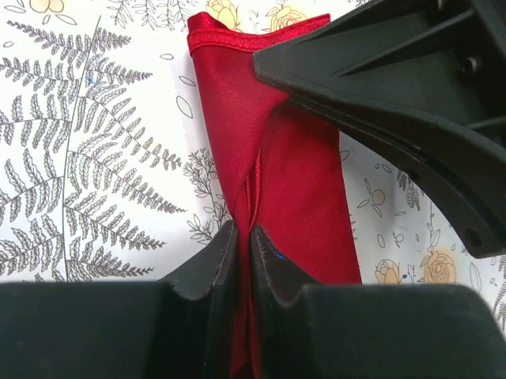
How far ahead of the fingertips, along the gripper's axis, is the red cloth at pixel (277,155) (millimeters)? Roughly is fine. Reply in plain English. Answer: Approximately 31 millimetres.
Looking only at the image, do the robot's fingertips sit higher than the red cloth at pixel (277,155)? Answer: No.
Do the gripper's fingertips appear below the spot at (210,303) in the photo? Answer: No.
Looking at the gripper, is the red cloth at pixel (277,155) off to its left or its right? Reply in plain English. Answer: Hmm, right.
